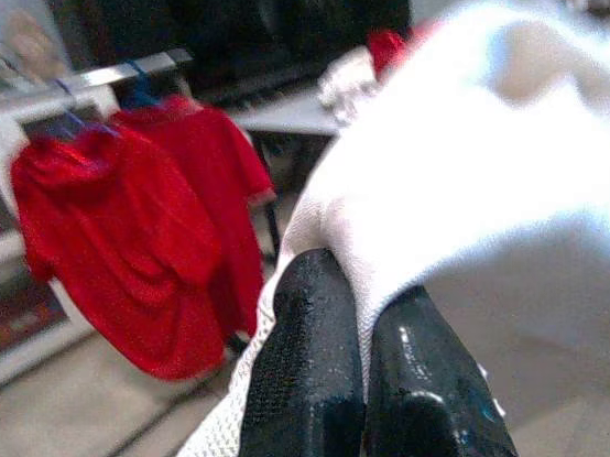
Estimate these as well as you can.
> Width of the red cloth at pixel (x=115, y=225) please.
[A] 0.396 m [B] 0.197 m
A
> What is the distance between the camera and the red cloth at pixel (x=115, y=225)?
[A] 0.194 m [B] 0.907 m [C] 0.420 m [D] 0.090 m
B
